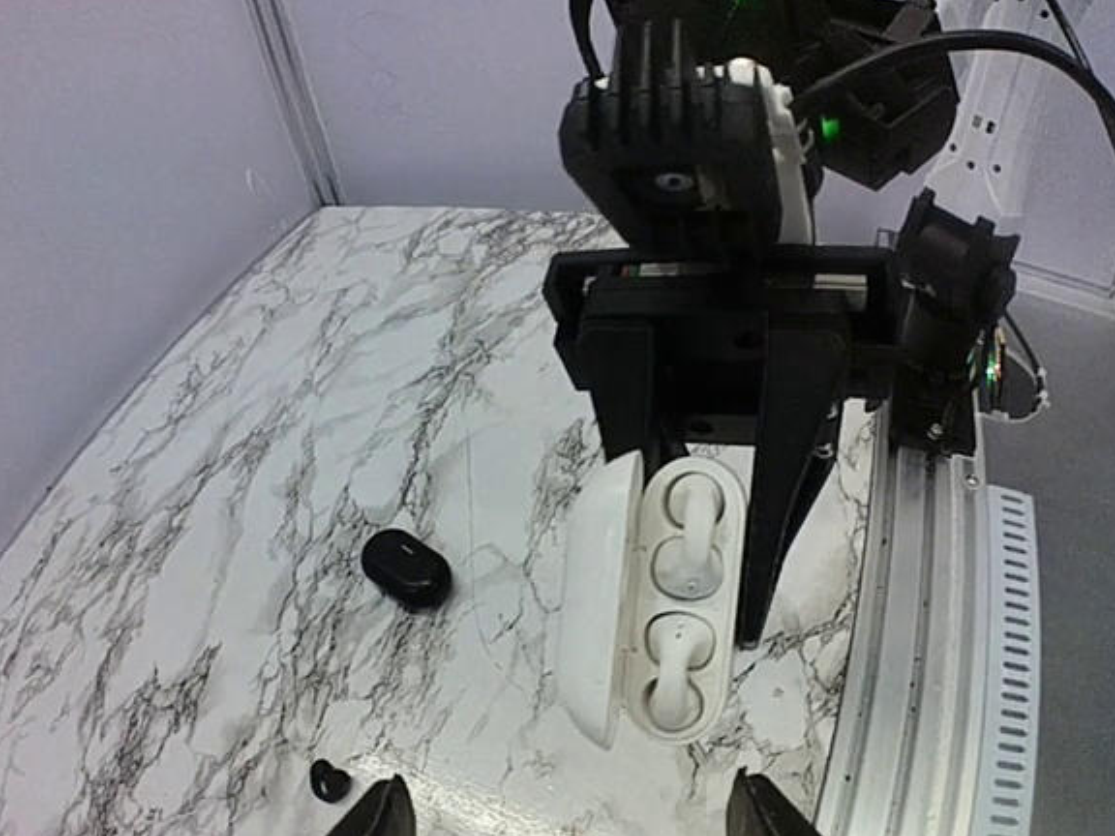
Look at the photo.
Q: The white charging case near (618, 525) is how far from the camera, in inches?
A: 5.3 inches
Q: What is the true length of the white charging case near (618, 525), not its size in pixels, in inches?
A: 2.4 inches
